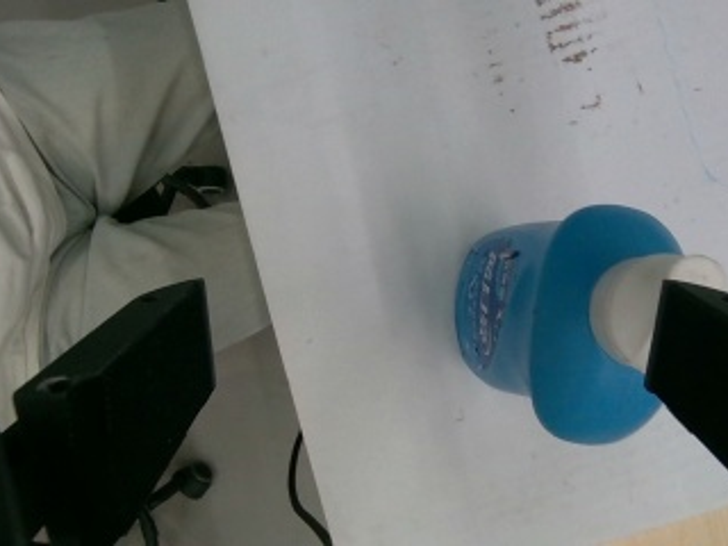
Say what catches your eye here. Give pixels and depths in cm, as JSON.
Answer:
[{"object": "white cap", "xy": [640, 301], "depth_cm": 12.5}]

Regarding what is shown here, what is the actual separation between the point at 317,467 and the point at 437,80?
26.3 cm

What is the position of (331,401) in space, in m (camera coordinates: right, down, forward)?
(-0.021, 0.083, 0.319)

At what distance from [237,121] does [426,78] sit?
0.127 metres

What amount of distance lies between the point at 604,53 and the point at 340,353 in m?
0.265

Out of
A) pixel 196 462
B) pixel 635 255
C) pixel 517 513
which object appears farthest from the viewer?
pixel 196 462

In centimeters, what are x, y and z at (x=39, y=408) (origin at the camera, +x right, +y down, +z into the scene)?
(-3.9, 1.7, 6.2)

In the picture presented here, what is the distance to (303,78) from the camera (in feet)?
1.065

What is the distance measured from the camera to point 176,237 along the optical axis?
47.5cm

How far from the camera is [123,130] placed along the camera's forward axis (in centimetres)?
46.5

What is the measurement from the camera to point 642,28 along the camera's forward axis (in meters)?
0.322

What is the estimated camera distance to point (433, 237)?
321 millimetres

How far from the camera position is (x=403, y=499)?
0.316 meters

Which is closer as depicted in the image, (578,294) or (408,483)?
(578,294)

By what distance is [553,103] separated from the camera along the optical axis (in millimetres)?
322

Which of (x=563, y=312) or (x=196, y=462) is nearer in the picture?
(x=563, y=312)

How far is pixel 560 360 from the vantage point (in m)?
0.154

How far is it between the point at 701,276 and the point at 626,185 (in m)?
0.253
